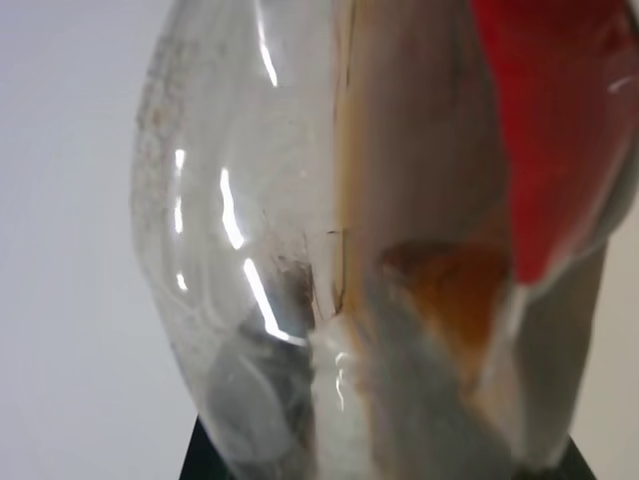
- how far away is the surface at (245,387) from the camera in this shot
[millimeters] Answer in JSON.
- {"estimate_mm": 100}
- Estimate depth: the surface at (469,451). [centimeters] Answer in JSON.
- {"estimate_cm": 7.2}
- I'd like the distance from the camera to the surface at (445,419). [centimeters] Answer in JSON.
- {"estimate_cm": 7.3}
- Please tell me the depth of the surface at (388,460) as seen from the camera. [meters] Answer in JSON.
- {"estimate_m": 0.073}
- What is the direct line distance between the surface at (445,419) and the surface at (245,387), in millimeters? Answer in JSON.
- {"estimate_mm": 51}
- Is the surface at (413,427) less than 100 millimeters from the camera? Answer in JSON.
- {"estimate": true}
